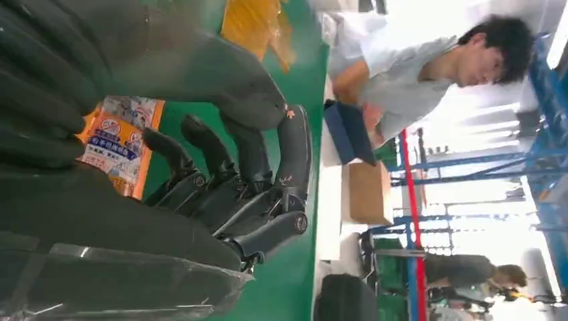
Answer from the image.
How far into the scene is the point at (235,34), counting from the camera, in meters? Answer: About 0.486 metres.
Give the 3D distance separating the point at (170,117) and the point at (235,34). In meters, please. Answer: About 0.207 metres.
So how far away from us is the point at (170,117) in this picture, in meters? Answer: About 0.369 metres.
